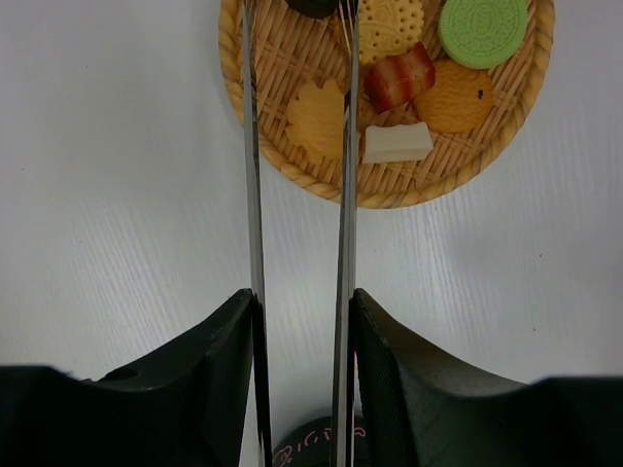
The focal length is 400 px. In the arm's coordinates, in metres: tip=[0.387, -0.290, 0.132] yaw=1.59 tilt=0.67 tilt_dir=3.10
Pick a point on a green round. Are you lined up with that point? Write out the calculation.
Green round: pixel (482, 31)
Where the gripper would land if it went straight down: (295, 242)
Offset right in the picture ≈ 0.098 m
Offset up in the picture ≈ 0.118 m
Picture right, in the arm's axes = (cos(yaw), sin(yaw)) = (cos(1.59), sin(1.59)) = (-0.019, 1.000)
Picture up, in the arm's axes = (-sin(yaw), cos(yaw)) = (-1.000, -0.019)
Move = offset right × picture right + offset up × picture up = 0.098 × (-0.019, 1.000) + 0.118 × (-1.000, -0.019) = (-0.120, 0.096) m
Target = tip + move = (0.387, -0.290) + (-0.120, 0.096) = (0.267, -0.194) m
Length of the move = √((-0.120)² + 0.096²) = 0.154 m
Lined up (within 0.02 m)? 0.154 ≥ 0.02, so no
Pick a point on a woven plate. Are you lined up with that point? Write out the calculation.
Woven plate: pixel (299, 50)
Where the gripper would land if it went straight down: (295, 242)
Offset right in the picture ≈ 0.003 m
Offset up in the picture ≈ 0.111 m
Picture right, in the arm's axes = (cos(yaw), sin(yaw)) = (cos(1.59), sin(1.59)) = (-0.019, 1.000)
Picture up, in the arm's axes = (-sin(yaw), cos(yaw)) = (-1.000, -0.019)
Move = offset right × picture right + offset up × picture up = 0.003 × (-0.019, 1.000) + 0.111 × (-1.000, -0.019) = (-0.111, 0.001) m
Target = tip + move = (0.387, -0.290) + (-0.111, 0.001) = (0.276, -0.289) m
Length of the move = √((-0.111)² + 0.001²) = 0.111 m
Lined up (within 0.02 m)? 0.111 ≥ 0.02, so no
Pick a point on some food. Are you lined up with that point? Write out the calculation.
Food: pixel (456, 103)
Where the gripper would land if it went straight down: (295, 242)
Offset right in the picture ≈ 0.091 m
Offset up in the picture ≈ 0.082 m
Picture right, in the arm's axes = (cos(yaw), sin(yaw)) = (cos(1.59), sin(1.59)) = (-0.019, 1.000)
Picture up, in the arm's axes = (-sin(yaw), cos(yaw)) = (-1.000, -0.019)
Move = offset right × picture right + offset up × picture up = 0.091 × (-0.019, 1.000) + 0.082 × (-1.000, -0.019) = (-0.084, 0.089) m
Target = tip + move = (0.387, -0.290) + (-0.084, 0.089) = (0.303, -0.201) m
Length of the move = √((-0.084)² + 0.089²) = 0.122 m
Lined up (within 0.02 m)? 0.122 ≥ 0.02, so no
